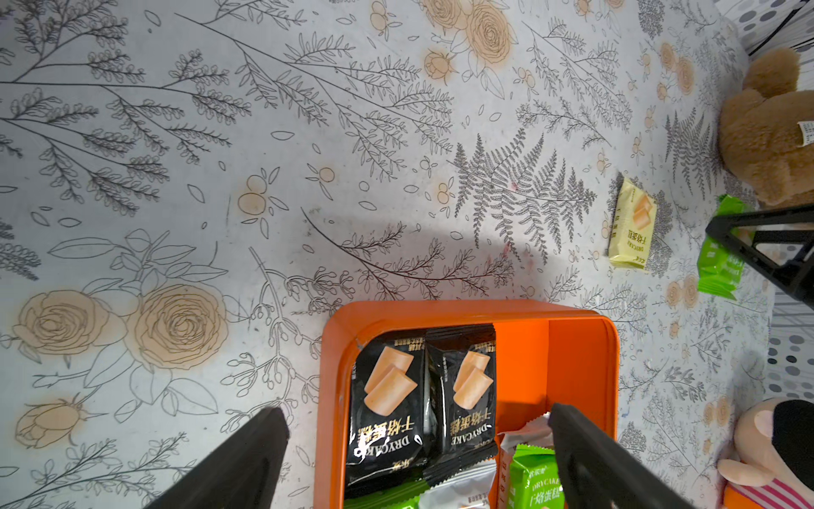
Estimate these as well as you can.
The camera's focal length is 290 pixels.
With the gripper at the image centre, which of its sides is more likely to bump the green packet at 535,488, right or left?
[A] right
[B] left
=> A
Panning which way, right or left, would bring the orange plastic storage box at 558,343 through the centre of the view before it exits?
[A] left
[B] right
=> B
